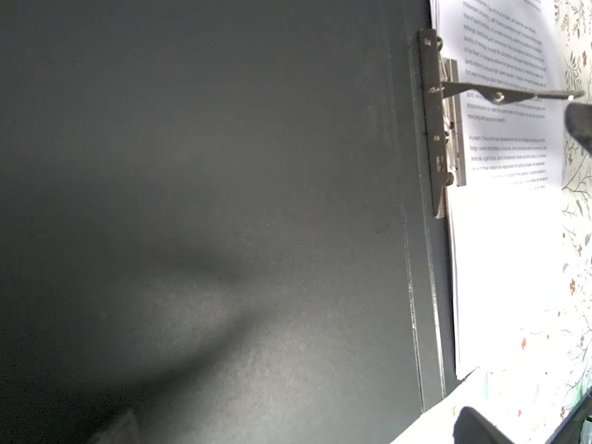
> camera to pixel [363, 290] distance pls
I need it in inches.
~6.0 inches
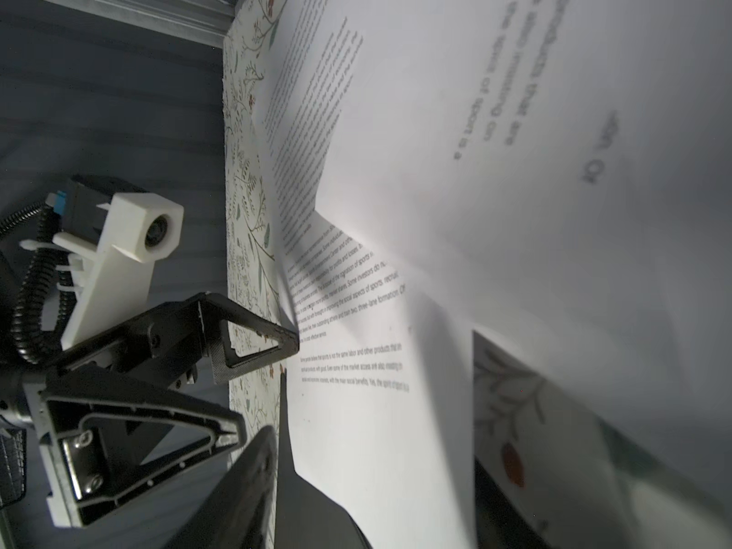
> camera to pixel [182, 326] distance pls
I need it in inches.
~8.5 inches
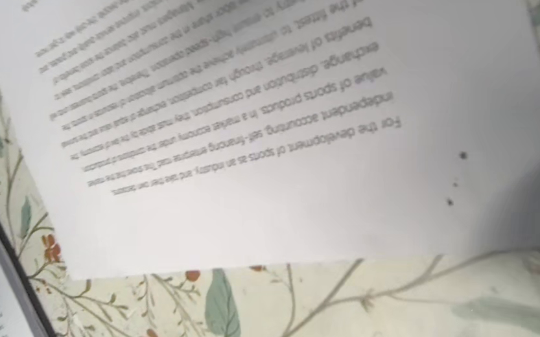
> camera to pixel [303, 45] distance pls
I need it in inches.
~4.9 inches
